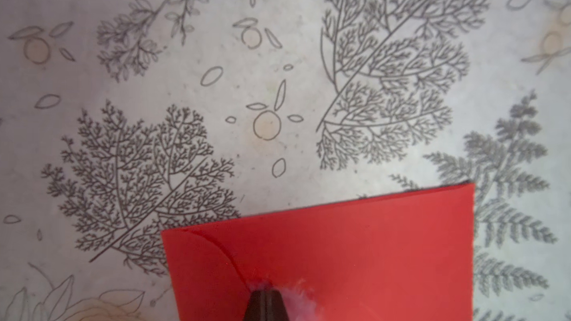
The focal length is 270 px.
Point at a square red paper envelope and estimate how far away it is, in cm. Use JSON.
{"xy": [376, 259], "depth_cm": 9.4}
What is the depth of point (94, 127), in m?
0.081
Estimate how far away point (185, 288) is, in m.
0.092
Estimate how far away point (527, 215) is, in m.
0.094
